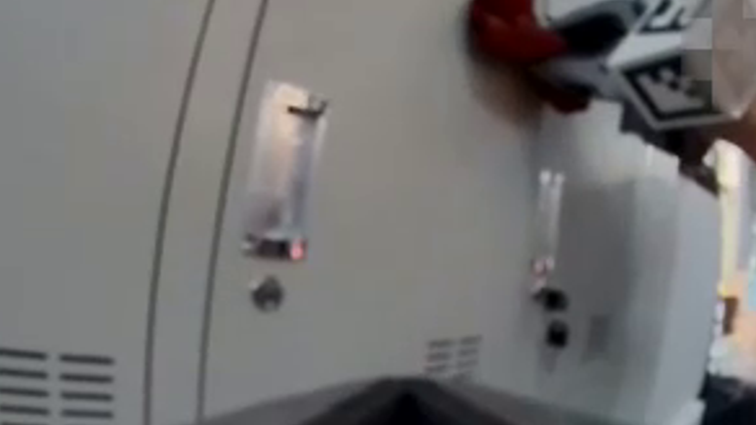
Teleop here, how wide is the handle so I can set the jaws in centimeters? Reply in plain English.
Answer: To grasp the handle, the gripper must open about 4 cm.
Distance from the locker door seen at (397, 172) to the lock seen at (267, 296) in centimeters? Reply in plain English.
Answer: The lock and the locker door sit about 13 cm from each other.
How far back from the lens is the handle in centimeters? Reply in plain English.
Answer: The camera is separated from the handle by 24 cm.
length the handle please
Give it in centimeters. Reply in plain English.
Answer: The physical length of the handle comes to roughly 11 cm.
